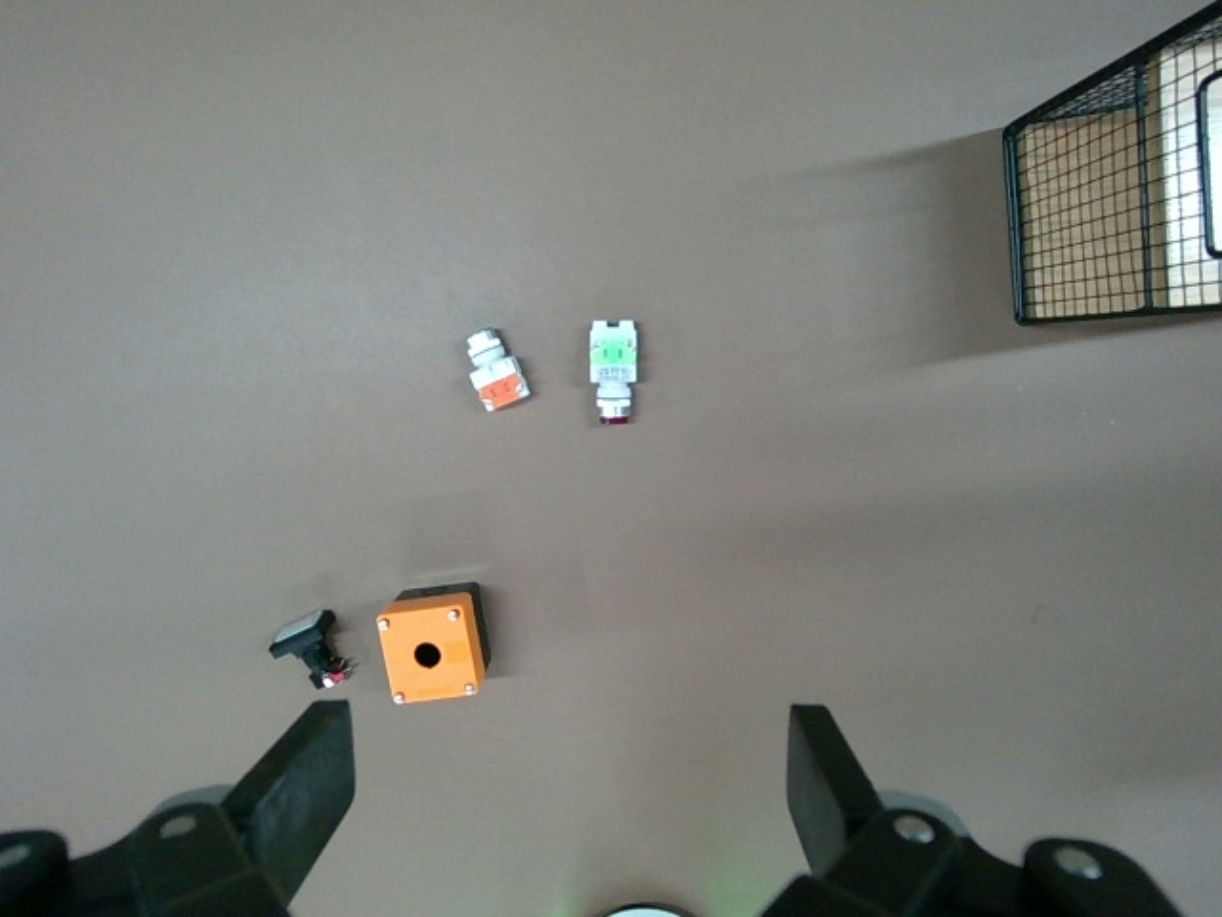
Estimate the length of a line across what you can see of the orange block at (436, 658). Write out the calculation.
Physical size ≈ 8.8 cm
Edge pixels: (427, 590), (442, 697)
Size in pixels = sqrt((442 - 427)^2 + (697 - 590)^2) = 108 px
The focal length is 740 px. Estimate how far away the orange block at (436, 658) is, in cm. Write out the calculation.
Distance from the camera = focal length * physical size / size in pixels = 740 * 8.8 / 108 = 60.3 cm
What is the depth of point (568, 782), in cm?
67.7
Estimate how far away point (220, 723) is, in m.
0.672
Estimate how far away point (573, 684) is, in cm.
66.2
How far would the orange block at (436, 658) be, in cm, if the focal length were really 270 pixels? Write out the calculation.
Distance from the camera = focal length * physical size / size in pixels = 270 * 8.8 / 108 = 22.0 cm
